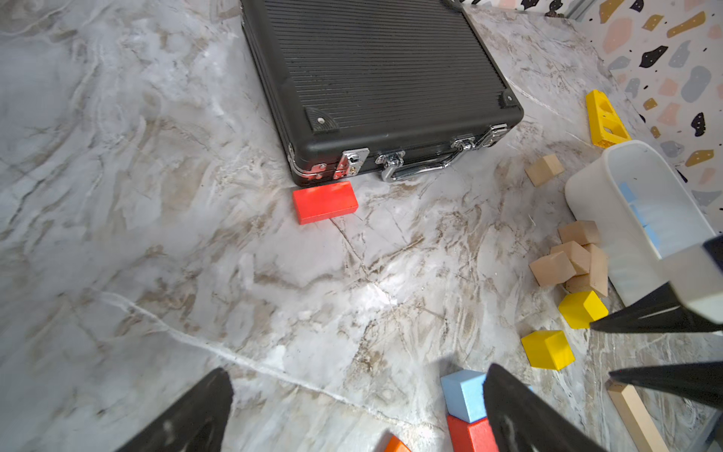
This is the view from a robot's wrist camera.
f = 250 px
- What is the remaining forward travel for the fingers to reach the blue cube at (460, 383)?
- 78 mm.
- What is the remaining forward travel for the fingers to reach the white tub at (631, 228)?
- 222 mm.
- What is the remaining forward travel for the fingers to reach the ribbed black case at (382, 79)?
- 236 mm.
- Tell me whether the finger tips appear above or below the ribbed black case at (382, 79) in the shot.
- Below.
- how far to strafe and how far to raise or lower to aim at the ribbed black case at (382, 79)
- Right by 26 mm, up by 104 mm.
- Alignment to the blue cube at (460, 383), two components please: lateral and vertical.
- Right by 88 mm, down by 117 mm.
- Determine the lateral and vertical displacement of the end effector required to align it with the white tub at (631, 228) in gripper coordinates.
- Right by 340 mm, down by 47 mm.
